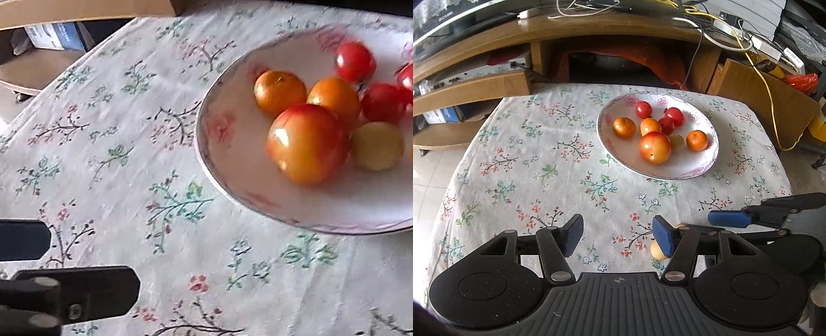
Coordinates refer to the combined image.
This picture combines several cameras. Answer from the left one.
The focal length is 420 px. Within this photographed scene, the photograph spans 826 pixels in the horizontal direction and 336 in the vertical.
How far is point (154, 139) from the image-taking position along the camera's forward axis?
1.015 feet

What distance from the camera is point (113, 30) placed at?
0.767 metres

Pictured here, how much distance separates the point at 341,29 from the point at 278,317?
0.210 m

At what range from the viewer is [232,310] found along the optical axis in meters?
0.203

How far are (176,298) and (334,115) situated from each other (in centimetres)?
12.9

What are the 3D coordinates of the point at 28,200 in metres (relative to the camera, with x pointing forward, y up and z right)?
(0.306, -0.019, -0.140)

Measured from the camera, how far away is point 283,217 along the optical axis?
193mm

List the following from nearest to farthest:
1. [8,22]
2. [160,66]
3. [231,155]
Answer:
[231,155], [160,66], [8,22]

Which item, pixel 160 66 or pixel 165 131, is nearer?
pixel 165 131

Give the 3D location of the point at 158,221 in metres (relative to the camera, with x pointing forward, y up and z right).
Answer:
(0.256, -0.032, -0.030)

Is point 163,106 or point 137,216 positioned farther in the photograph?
point 163,106

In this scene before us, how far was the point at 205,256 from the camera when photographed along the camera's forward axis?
23.0cm

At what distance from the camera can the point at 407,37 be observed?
0.867ft

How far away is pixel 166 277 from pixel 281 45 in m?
0.179

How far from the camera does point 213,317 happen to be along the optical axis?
20.4 cm

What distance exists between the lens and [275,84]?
0.259 metres

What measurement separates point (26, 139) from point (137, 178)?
14.5 centimetres

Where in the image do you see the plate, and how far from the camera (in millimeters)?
[347,216], 204 millimeters
